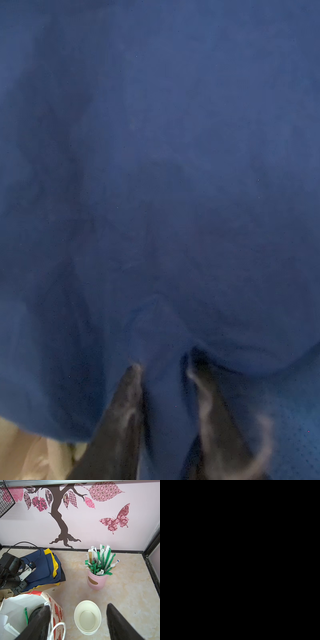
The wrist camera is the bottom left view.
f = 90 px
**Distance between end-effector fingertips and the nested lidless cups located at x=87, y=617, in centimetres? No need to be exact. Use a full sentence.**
The nested lidless cups located at x=87, y=617 sits 33 centimeters from the gripper's fingertips.

